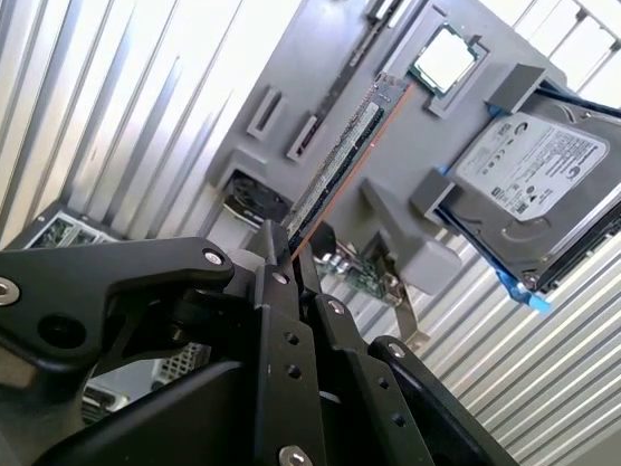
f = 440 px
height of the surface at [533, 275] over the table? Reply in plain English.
It's 14.5 cm up.
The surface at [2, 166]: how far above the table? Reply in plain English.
Its height is 0.0 cm.
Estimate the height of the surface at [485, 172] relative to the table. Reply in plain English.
Its height is 5.0 cm.
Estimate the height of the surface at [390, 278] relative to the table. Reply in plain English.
Its height is 5.6 cm.
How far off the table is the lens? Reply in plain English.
It's 36.1 cm up.
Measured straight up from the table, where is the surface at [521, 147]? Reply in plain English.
It's 6.4 cm up.
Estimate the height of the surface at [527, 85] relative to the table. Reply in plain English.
Its height is 3.5 cm.
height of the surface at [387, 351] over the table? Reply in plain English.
Its height is 27.6 cm.
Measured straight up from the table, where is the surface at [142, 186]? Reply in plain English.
Its height is 0.0 cm.
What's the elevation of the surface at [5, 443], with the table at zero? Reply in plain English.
It's 31.9 cm up.
